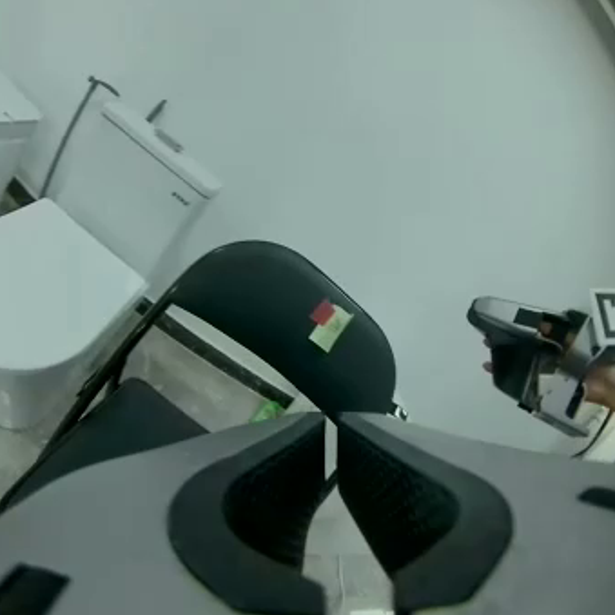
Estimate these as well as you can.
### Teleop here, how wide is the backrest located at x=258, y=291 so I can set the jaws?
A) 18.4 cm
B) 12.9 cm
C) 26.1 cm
A)

